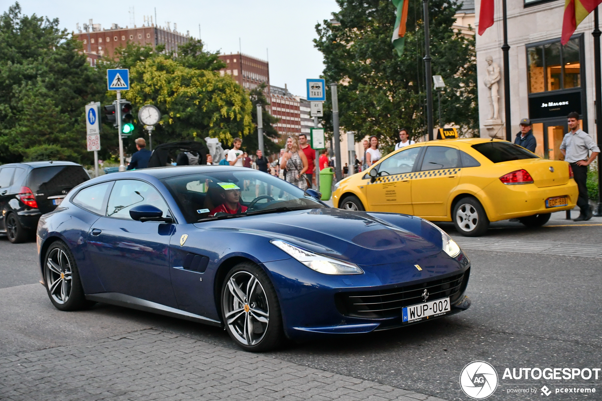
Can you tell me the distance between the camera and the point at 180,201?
5.86 metres

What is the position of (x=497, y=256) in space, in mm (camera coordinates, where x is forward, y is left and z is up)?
(9305, -2607, -739)

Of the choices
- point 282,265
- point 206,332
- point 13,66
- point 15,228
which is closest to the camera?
point 282,265

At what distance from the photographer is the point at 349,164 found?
83.6 feet

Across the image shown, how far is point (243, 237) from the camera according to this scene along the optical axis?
5105 mm

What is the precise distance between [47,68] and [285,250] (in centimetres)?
5383

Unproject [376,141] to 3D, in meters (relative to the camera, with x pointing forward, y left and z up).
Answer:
(18.33, -1.99, 1.54)

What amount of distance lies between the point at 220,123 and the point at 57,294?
58308mm

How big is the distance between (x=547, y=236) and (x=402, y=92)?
105 ft

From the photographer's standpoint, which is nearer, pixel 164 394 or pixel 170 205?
pixel 164 394

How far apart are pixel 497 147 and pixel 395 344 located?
742 cm

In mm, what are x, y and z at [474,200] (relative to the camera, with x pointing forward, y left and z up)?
(11367, -2808, 4)

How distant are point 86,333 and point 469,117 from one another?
3918 cm

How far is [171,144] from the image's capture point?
1552cm

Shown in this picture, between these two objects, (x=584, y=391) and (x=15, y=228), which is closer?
(x=584, y=391)

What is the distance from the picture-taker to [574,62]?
3009 centimetres

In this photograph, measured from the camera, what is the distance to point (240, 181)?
621cm

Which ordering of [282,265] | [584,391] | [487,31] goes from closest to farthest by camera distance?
1. [584,391]
2. [282,265]
3. [487,31]

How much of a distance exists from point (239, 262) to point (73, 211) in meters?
2.75

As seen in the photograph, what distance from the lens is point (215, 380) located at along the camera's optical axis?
4.41 meters

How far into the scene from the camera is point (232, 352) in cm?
510

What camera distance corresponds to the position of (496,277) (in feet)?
25.2

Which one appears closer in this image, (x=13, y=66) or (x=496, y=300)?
(x=496, y=300)
